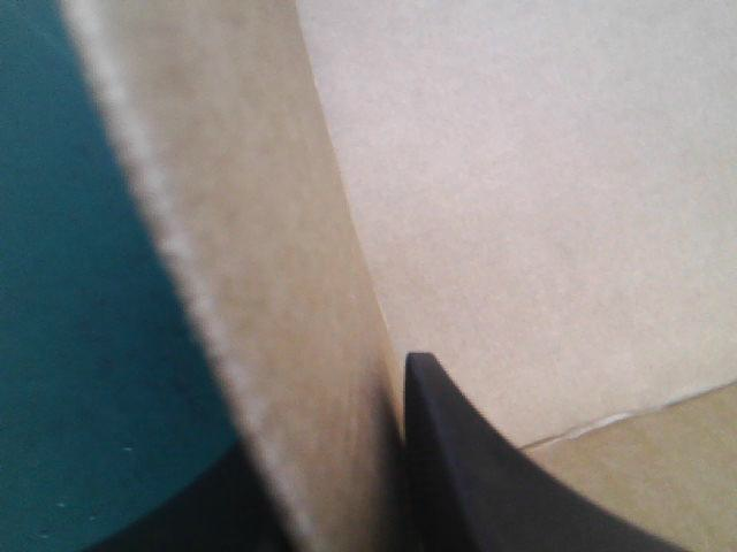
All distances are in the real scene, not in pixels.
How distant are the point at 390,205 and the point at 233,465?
0.09 meters

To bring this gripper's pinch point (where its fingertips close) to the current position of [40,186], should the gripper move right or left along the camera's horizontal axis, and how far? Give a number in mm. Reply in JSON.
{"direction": "left", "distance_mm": 83}

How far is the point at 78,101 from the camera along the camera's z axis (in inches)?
5.48

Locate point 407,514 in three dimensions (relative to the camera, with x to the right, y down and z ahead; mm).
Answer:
(7, 46, 98)

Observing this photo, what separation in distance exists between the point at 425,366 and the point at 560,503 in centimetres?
4.4

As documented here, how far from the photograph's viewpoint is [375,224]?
0.15m

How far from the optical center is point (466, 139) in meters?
0.15

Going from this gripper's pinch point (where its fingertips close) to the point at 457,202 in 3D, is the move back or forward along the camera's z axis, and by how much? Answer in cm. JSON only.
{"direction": "forward", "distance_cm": 3.5}

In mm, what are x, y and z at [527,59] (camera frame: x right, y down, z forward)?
(42, -48, 146)

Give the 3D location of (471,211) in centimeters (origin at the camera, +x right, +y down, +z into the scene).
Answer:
(2.9, -1.0, 15.6)

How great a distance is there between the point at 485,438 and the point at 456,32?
0.330ft

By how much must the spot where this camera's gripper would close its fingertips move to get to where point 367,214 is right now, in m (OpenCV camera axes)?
(-0.001, -0.041, 0.034)

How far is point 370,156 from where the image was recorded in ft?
0.49

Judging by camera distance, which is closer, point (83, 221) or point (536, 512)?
point (536, 512)

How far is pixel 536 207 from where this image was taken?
0.16 m

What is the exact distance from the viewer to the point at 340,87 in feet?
0.47

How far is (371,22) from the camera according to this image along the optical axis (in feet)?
0.46

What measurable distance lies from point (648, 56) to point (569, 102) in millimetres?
23

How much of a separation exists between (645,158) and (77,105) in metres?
0.15

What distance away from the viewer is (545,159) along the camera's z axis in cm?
15.4

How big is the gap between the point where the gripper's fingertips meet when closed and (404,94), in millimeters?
76

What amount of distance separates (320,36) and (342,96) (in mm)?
15

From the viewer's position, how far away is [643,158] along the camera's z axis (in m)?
0.16

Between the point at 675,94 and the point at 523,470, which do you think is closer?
the point at 523,470
